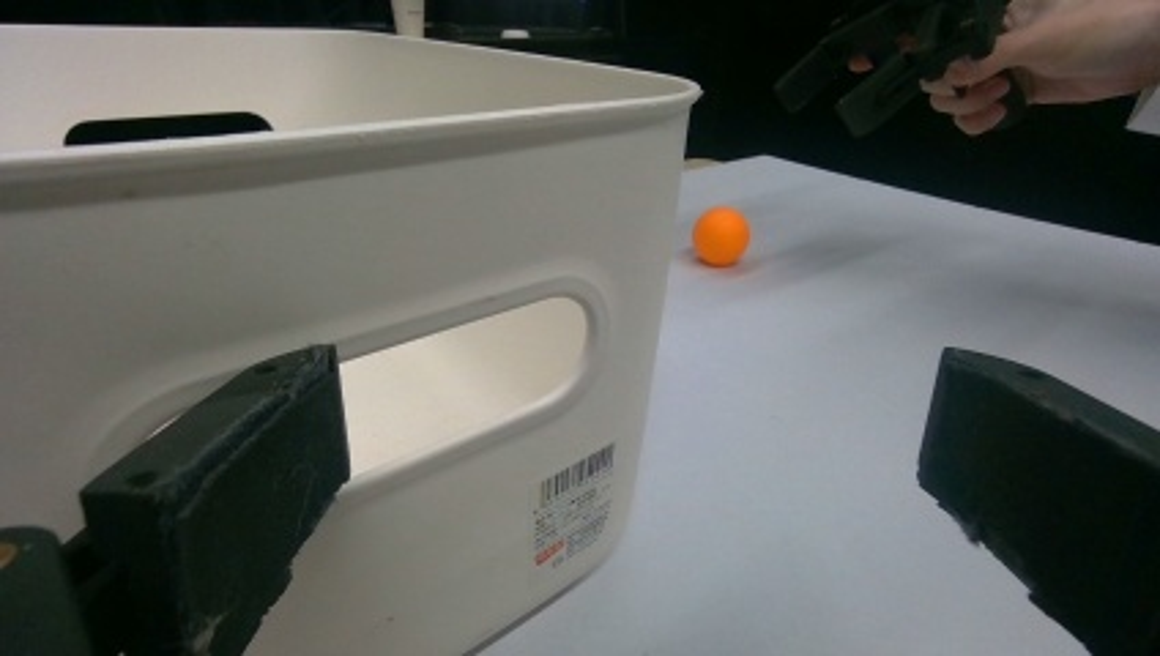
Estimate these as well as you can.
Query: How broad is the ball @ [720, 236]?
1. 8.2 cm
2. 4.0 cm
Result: 2.
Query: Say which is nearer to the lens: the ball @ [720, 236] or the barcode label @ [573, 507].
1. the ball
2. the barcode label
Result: 2.
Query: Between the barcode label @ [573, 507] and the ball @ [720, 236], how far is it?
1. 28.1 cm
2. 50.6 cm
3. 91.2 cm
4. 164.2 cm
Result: 1.
